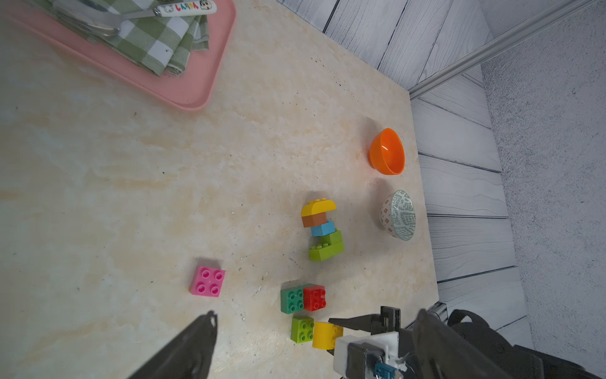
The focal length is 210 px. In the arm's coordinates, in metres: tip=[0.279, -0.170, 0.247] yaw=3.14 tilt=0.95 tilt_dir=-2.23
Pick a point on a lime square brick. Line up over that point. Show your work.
Lime square brick: at (301, 332)
Going straight down, the gripper lands at: (194, 280)
Offset right in the picture ≈ 0.161 m
Offset up in the picture ≈ -0.085 m
Picture right, in the arm's axes = (cos(yaw), sin(yaw)) = (cos(3.14), sin(3.14)) = (-1.000, 0.002)
Picture up, in the arm's axes = (-sin(yaw), cos(yaw)) = (-0.002, -1.000)
Move = offset right × picture right + offset up × picture up = 0.161 × (-1.000, 0.002) + (-0.085) × (-0.002, -1.000) = (-0.161, 0.085) m
Target = tip + move = (0.279, -0.170) + (-0.161, 0.085) = (0.118, -0.085) m
Distance to move = √((-0.161)² + 0.085²) = 0.182 m
Lined up to begin with (within 0.02 m)? 0.182 ≥ 0.02, so no
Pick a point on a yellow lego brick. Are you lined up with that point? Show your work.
Yellow lego brick: at (318, 206)
Going straight down, the gripper lands at: (194, 280)
Offset right in the picture ≈ 0.183 m
Offset up in the picture ≈ 0.105 m
Picture right, in the arm's axes = (cos(yaw), sin(yaw)) = (cos(3.14), sin(3.14)) = (-1.000, 0.002)
Picture up, in the arm's axes = (-sin(yaw), cos(yaw)) = (-0.002, -1.000)
Move = offset right × picture right + offset up × picture up = 0.183 × (-1.000, 0.002) + 0.105 × (-0.002, -1.000) = (-0.183, -0.105) m
Target = tip + move = (0.279, -0.170) + (-0.183, -0.105) = (0.096, -0.275) m
Distance to move = √((-0.183)² + (-0.105)²) = 0.211 m
Lined up (within 0.02 m)? 0.211 ≥ 0.02, so no
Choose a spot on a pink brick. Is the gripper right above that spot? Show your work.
Pink brick: at (207, 282)
Going straight down, the gripper lands at: (194, 280)
Offset right in the picture ≈ 0.014 m
Offset up in the picture ≈ -0.004 m
Picture right, in the arm's axes = (cos(yaw), sin(yaw)) = (cos(3.14), sin(3.14)) = (-1.000, 0.002)
Picture up, in the arm's axes = (-sin(yaw), cos(yaw)) = (-0.002, -1.000)
Move = offset right × picture right + offset up × picture up = 0.014 × (-1.000, 0.002) + (-0.004) × (-0.002, -1.000) = (-0.014, 0.004) m
Target = tip + move = (0.279, -0.170) + (-0.014, 0.004) = (0.265, -0.166) m
Distance to move = √((-0.014)² + 0.004²) = 0.015 m
Lined up (within 0.02 m)? 0.015 < 0.02, so yes
